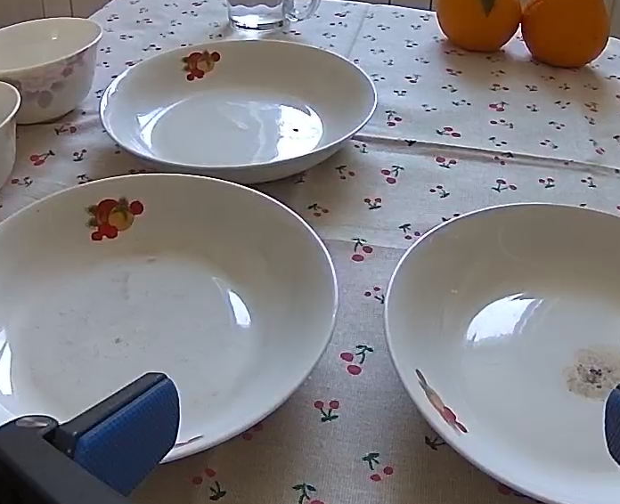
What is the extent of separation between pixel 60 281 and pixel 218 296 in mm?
83

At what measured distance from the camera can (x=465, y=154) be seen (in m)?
0.438

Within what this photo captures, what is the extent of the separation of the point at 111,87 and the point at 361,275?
22.6 cm

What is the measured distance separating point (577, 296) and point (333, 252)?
131 mm

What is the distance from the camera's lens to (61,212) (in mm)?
335

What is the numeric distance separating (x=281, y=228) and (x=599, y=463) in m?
0.182

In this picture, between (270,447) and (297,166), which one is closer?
(270,447)

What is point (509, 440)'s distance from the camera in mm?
256

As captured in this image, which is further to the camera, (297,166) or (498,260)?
(297,166)

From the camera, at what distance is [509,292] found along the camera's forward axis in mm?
319

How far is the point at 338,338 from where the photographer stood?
1.001 feet

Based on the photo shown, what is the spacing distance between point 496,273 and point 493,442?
9.6 cm

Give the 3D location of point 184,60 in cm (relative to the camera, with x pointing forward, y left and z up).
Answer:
(48.7, 9.8, 14.5)

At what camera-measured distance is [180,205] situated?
0.348m

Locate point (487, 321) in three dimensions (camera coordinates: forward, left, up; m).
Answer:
(0.307, -0.084, -0.034)

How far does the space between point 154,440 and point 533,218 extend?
0.847 ft

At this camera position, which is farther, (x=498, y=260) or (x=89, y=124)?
(x=89, y=124)

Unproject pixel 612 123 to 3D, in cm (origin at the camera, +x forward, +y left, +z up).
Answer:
(48.9, -24.3, 10.4)

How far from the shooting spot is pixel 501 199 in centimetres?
39.7

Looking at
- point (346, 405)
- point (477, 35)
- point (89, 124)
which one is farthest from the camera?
point (477, 35)

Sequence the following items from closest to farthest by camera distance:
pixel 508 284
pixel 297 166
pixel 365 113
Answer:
pixel 508 284
pixel 297 166
pixel 365 113

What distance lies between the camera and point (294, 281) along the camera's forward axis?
1.000ft

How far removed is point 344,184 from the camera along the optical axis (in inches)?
15.90
